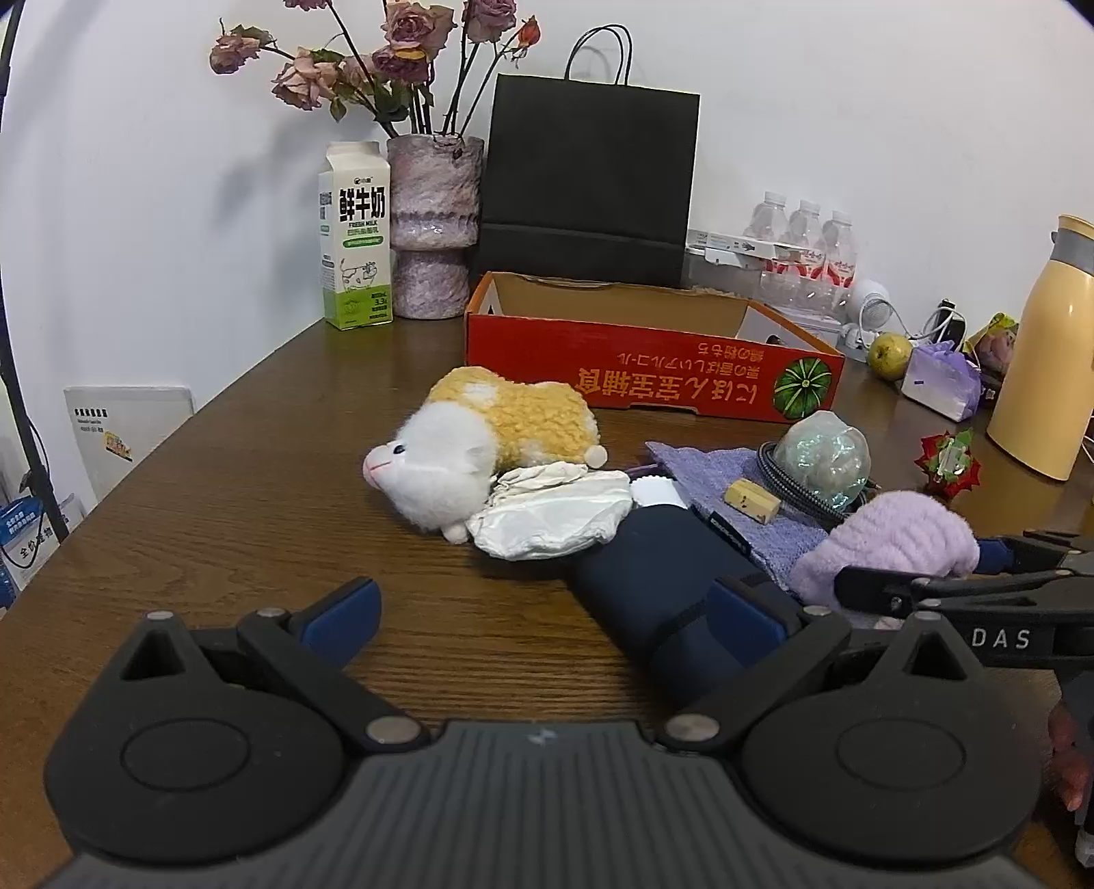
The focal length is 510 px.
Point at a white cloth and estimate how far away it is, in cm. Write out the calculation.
Pixel: (552, 511)
Edges: (467, 525), (631, 496)
Apparent span = √((631 - 467)² + (525 - 496)²) = 167 px
Actual span ≈ 7.9 cm
Depth = focal length × actual span / apparent span = 510 × 7.9 / 167 = 24.1 cm
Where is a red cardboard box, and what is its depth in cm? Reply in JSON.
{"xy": [624, 344], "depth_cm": 37.7}
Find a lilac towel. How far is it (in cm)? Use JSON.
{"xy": [902, 532], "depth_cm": 18.6}
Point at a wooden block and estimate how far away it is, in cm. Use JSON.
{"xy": [746, 495], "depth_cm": 28.2}
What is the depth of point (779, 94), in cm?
56.3
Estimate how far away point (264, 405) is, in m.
0.377
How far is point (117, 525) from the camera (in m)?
0.223
